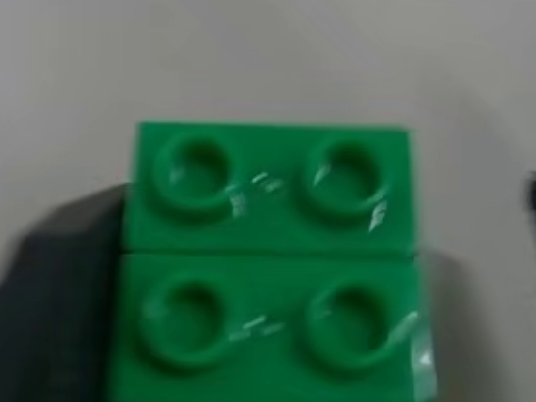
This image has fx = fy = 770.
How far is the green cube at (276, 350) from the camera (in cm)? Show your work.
Real span ≈ 3.4 cm
Edge pixels: (114, 346), (432, 355)
Span in the image = sqrt((432 - 114)^2 + (355 - 346)^2) = 318 px
Depth = focal length * real span / span in the image = 770 * 3.4 / 318 = 8.2 cm
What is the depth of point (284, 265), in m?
0.086
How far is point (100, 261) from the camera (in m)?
0.086
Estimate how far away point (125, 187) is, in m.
0.102
